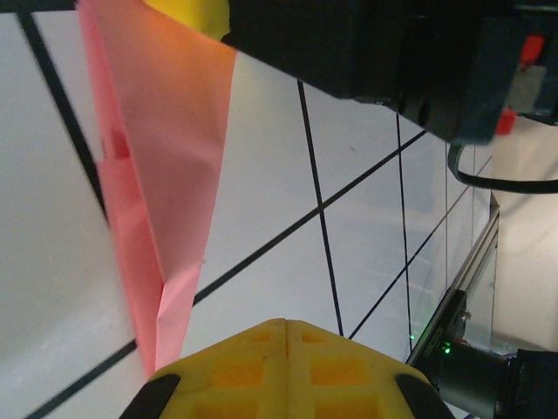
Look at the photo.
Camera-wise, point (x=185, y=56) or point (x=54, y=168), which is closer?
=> point (x=54, y=168)
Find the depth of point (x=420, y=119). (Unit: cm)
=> 8.5
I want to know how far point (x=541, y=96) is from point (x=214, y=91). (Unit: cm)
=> 9.6
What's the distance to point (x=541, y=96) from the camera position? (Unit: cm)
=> 7.3
